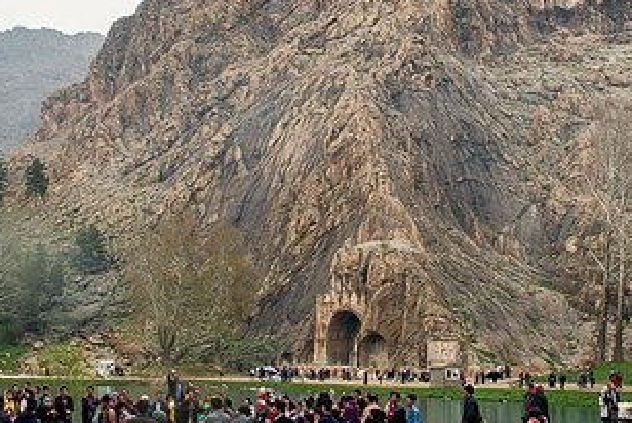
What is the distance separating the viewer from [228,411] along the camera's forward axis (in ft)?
72.4

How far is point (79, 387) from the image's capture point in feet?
216

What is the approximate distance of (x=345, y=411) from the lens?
2296 centimetres

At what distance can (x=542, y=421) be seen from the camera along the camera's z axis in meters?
23.3

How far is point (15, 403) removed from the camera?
30552mm

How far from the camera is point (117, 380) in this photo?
3002 inches
